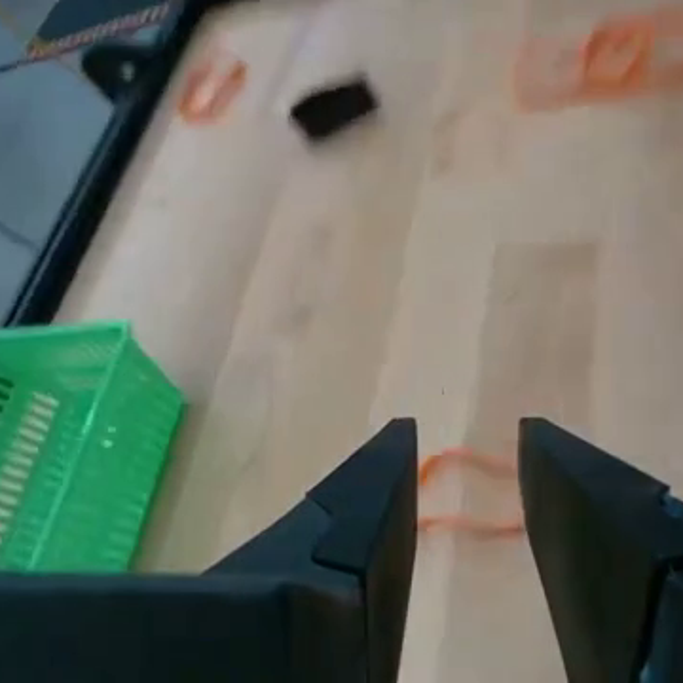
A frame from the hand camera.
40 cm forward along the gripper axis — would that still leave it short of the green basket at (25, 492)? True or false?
false
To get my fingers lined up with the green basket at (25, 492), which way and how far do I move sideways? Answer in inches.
Roughly 8.7 in left for the green basket at (25, 492).
